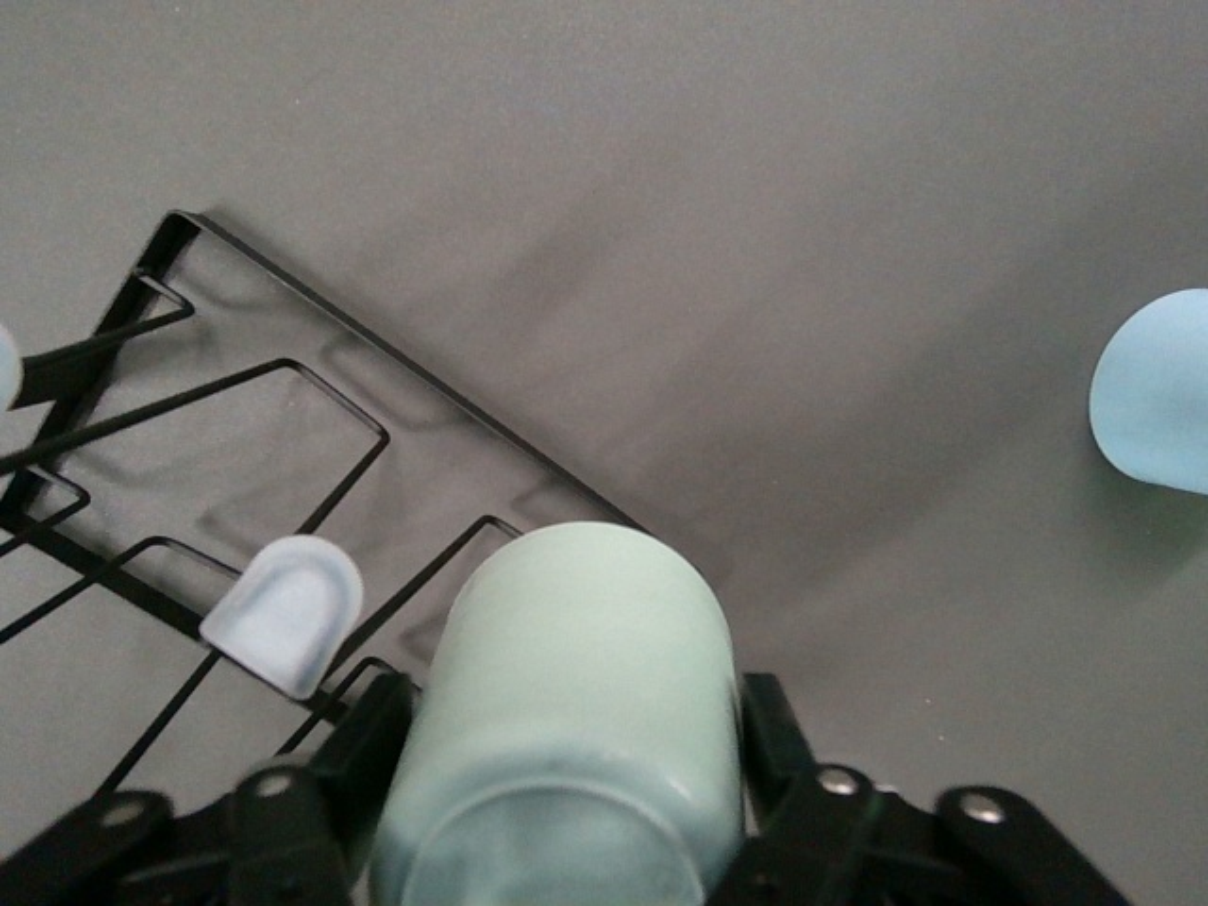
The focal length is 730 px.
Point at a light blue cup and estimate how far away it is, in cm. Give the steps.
Location: (1154, 387)
Endpoints: (1148, 304), (1148, 482)
Apparent size = 482 - 304 = 178 px
Actual size ≈ 6.7 cm
Distance from the camera = focal length * actual size / apparent size = 730 * 6.7 / 178 = 27.5 cm
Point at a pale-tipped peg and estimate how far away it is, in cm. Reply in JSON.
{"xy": [284, 614], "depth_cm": 13.0}
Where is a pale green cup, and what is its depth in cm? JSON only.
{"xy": [565, 718], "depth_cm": 11.1}
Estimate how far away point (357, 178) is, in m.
0.248
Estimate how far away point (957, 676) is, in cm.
30.7
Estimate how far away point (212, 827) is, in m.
0.109
